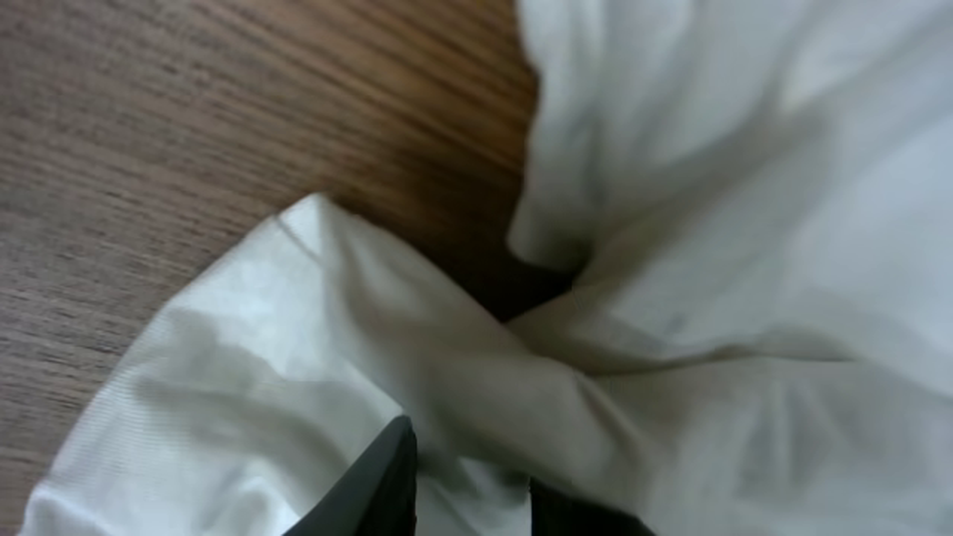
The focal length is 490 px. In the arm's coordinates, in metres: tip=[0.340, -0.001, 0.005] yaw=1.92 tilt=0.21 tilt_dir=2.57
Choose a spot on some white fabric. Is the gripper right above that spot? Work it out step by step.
White fabric: pixel (719, 392)
Spot straight below the gripper: (472, 439)
Error right in the image ≈ 0.061 m
Error up in the image ≈ -0.001 m
Image right, in the arm's axes = (cos(yaw), sin(yaw)) = (cos(1.92), sin(1.92)) = (-0.342, 0.940)
Image up, in the arm's axes = (-sin(yaw), cos(yaw)) = (-0.940, -0.342)
Move = error right * image right + error up * image up = 0.061 * (-0.342, 0.940) + (-0.001) * (-0.940, -0.342) = (-0.020, 0.058) m
Target = tip + move = (0.340, -0.001) + (-0.020, 0.058) = (0.320, 0.057) m
Distance to move = sqrt((-0.020)^2 + 0.058^2) = 0.061 m
Lined up (within 0.02 m)? 0.061 >= 0.02, so no
